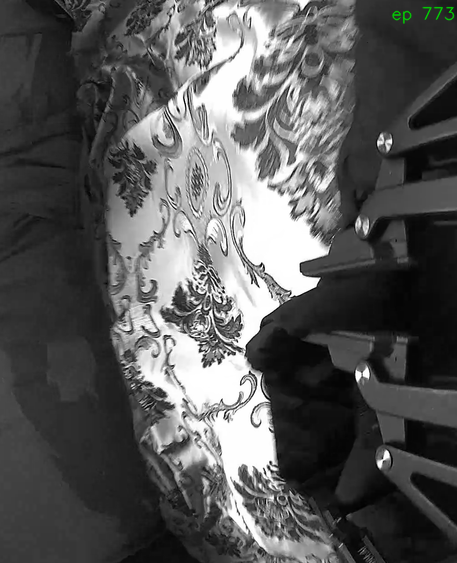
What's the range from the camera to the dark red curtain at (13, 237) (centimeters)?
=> Roughly 54.3 centimeters.
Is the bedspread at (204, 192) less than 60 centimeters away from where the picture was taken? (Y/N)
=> Y.
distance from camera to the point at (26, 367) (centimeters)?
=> It's about 62.4 centimeters away.
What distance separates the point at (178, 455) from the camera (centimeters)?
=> The depth is 55.6 centimeters.
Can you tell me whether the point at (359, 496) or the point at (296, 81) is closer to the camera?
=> I'd say the point at (359, 496).
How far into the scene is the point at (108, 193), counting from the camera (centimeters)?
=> Looks like 50.8 centimeters.
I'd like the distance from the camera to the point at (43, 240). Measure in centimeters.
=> Somewhere near 60.1 centimeters.
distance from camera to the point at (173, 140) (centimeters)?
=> The point at (173, 140) sits about 32.6 centimeters away.
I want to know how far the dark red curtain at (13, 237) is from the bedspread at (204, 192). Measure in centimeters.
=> 56.6 centimeters or so.
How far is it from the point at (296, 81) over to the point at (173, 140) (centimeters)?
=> About 21.4 centimeters apart.
